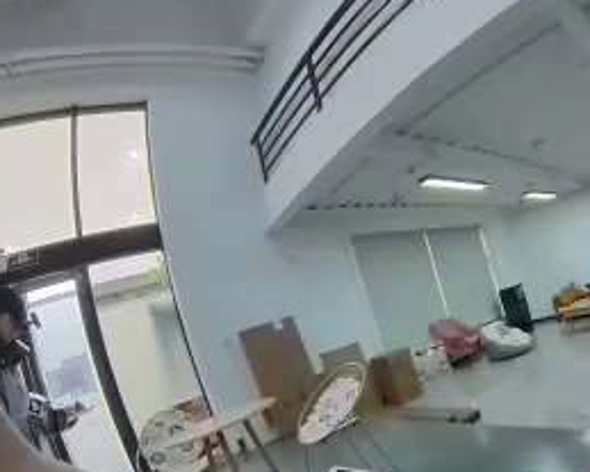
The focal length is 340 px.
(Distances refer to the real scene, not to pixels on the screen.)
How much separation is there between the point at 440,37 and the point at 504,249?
494.3 centimetres

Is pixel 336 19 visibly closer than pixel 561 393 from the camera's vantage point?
No

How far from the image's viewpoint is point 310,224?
4.604 meters

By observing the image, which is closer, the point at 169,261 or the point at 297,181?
the point at 297,181

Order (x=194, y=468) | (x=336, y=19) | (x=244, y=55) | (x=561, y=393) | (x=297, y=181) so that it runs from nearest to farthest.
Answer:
(x=194, y=468) < (x=561, y=393) < (x=336, y=19) < (x=297, y=181) < (x=244, y=55)

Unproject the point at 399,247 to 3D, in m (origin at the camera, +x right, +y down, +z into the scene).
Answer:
(1.509, 0.135, 5.080)

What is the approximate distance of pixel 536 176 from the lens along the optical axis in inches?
162.74

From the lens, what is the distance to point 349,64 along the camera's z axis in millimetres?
2853

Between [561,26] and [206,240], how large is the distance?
3.810 m

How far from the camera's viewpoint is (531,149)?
11.637ft

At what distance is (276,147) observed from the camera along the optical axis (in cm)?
422.9

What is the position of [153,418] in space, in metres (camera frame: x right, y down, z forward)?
(-0.929, 1.008, 2.048)

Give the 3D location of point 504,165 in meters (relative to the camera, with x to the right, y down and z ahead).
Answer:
(2.418, -1.003, 3.763)

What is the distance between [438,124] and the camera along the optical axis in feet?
9.795

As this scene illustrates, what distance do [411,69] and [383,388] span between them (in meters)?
3.399

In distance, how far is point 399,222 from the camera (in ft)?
16.627

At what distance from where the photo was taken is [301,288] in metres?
4.328

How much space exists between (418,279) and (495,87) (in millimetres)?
3182

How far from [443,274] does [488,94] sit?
3.252m

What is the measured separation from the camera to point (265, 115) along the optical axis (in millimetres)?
4201

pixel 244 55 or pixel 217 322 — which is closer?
pixel 217 322

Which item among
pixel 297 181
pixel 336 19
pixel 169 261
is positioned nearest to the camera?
pixel 336 19

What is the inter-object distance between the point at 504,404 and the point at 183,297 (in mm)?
3444
